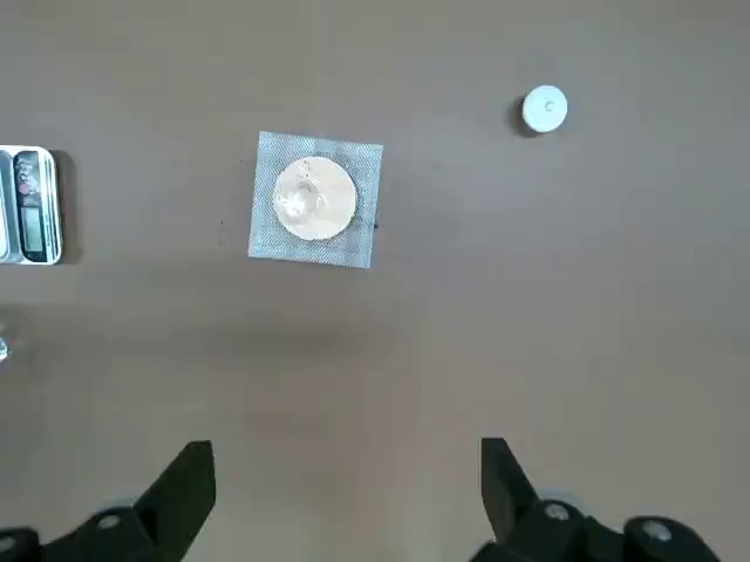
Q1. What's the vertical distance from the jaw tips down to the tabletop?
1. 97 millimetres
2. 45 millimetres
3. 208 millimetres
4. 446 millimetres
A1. 4

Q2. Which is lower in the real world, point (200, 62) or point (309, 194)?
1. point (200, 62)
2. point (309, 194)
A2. 1

